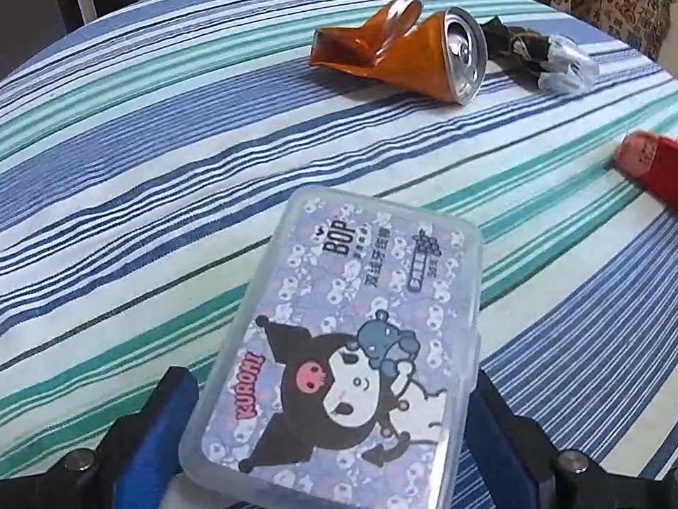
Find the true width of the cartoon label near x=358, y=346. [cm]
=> 5.3
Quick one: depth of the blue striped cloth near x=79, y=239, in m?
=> 0.157
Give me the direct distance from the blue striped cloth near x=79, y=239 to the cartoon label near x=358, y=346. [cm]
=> 12.9
